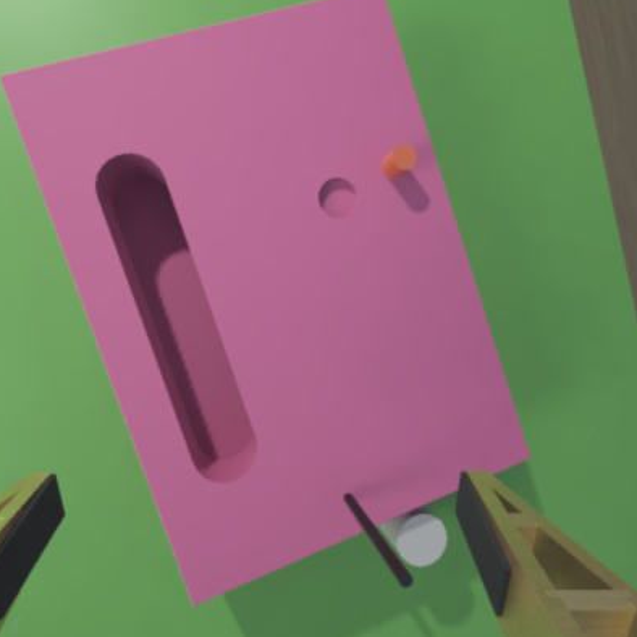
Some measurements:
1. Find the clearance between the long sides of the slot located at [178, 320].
1.0 inches
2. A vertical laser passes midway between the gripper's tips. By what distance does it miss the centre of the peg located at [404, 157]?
4.8 inches
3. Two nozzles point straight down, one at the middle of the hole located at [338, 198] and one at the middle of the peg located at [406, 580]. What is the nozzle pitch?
5.0 inches
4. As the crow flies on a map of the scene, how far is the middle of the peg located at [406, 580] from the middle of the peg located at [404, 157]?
5.6 inches
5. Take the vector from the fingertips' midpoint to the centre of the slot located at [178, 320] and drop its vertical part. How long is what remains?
1.7 inches
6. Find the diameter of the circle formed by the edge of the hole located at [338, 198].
0.7 inches
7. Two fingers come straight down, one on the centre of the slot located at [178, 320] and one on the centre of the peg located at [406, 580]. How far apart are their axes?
4.0 inches
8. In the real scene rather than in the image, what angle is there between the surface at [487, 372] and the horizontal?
0 degrees
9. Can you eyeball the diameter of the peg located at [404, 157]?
0.4 inches
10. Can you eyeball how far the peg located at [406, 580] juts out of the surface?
2.5 inches
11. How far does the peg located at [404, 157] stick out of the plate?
0.5 inches
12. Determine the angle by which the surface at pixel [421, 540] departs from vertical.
90 degrees
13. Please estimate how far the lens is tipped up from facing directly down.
12 degrees
